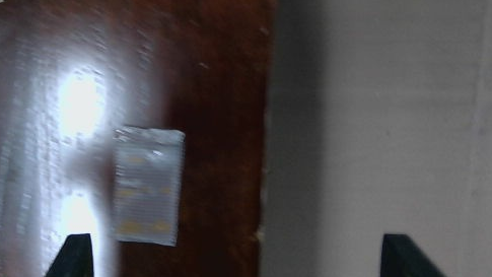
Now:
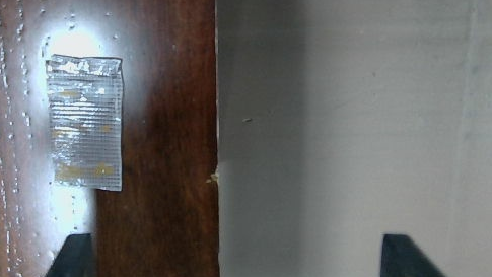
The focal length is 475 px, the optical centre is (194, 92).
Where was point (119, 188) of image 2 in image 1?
[172, 243]
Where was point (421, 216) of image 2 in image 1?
hidden
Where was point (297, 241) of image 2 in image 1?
out of view
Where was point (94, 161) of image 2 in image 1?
[152, 219]
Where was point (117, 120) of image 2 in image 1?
[176, 183]
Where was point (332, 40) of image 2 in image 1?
[349, 100]
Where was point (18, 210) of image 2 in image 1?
hidden
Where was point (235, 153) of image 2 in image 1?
hidden
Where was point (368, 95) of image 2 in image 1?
[382, 153]
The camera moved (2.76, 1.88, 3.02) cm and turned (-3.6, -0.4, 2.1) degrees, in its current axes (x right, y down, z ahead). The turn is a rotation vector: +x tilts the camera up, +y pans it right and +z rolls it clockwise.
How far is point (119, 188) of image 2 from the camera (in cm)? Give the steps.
Match in image 1: (172, 243)
Lens distortion: small
Corrected for the turn = (172, 243) rotated by (3.6, 0.4, -2.1) degrees = (181, 211)
Disparity in x = 181 - 119 = 62 px
Pixels from centre = 181 - 194 = -13 px
Depth = (focal length * move right - pixels from centre * move ahead) / disparity = (475 * 2.76 - (-13) * 3.02) / 62 = (1311 - (-39.26)) / 62 = 1350.26 / 62 = 21.8 cm
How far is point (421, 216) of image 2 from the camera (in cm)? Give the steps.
Match in image 1: hidden, so can't triangulate
Depth by eye ≈ 42.9 cm
